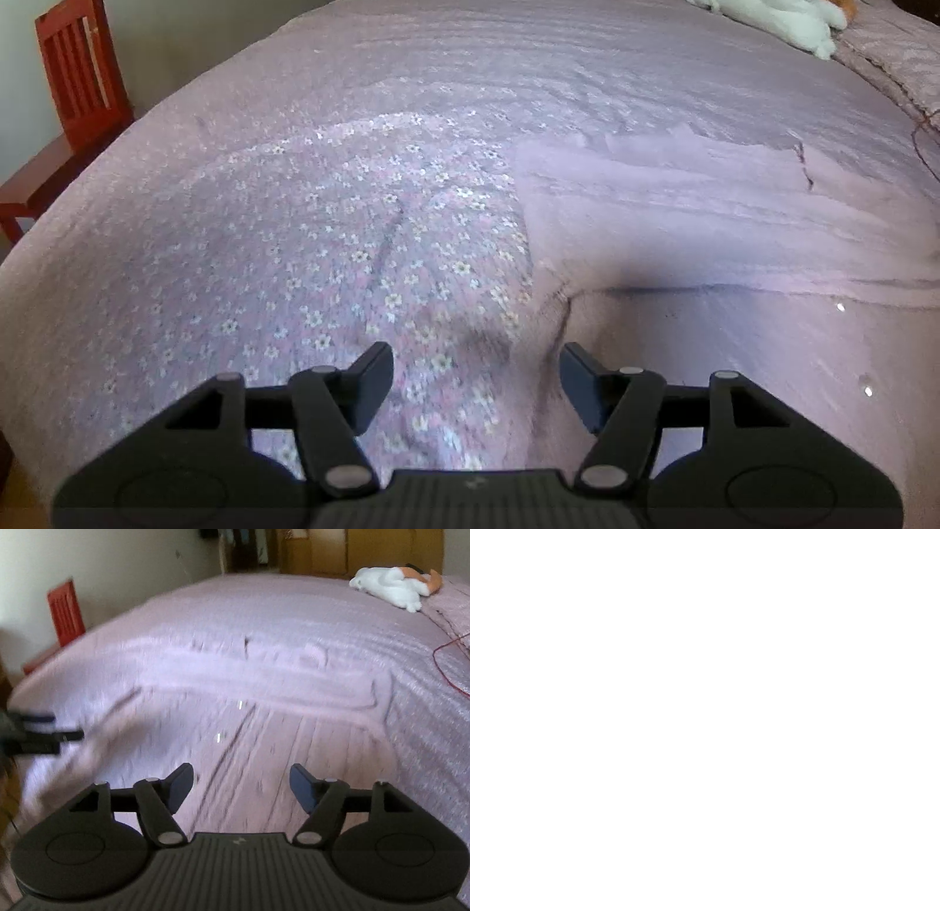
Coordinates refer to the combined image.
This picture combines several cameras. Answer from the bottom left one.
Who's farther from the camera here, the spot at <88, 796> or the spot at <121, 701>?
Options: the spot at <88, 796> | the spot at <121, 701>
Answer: the spot at <121, 701>
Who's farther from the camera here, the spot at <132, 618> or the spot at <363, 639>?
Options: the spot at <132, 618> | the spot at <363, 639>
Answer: the spot at <132, 618>
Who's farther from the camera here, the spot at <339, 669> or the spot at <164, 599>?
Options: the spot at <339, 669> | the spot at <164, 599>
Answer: the spot at <164, 599>
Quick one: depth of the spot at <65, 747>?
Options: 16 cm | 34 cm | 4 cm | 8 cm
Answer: 34 cm
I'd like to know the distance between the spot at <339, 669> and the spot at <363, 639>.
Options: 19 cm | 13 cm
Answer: 19 cm
